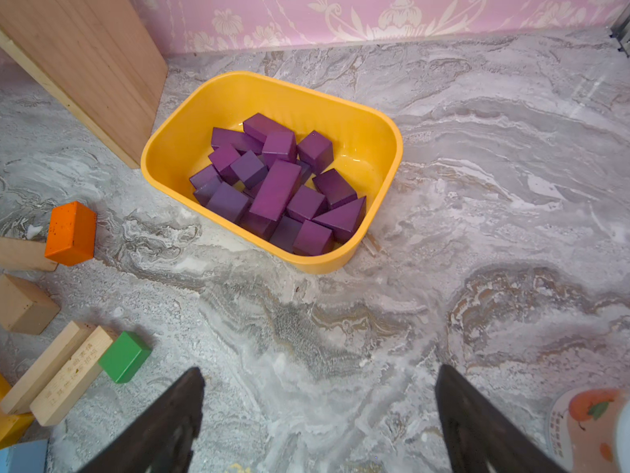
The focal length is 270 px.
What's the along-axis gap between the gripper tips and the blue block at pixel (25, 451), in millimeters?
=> 55 mm
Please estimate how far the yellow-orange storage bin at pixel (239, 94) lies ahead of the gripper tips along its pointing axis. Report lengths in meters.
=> 0.304 m
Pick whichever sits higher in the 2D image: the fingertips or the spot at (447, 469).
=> The fingertips
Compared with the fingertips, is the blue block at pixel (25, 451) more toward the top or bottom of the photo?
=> Bottom
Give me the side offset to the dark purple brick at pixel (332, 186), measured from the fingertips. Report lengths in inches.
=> 0.6 in to the right
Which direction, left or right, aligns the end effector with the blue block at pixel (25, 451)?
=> Left
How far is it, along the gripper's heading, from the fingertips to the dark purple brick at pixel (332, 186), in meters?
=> 0.214 m
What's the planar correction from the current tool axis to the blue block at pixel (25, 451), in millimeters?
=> 234 mm to the left, then 160 mm down
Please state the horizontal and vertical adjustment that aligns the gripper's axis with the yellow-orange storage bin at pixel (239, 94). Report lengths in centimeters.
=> 9.7 cm to the left, then 7.6 cm up
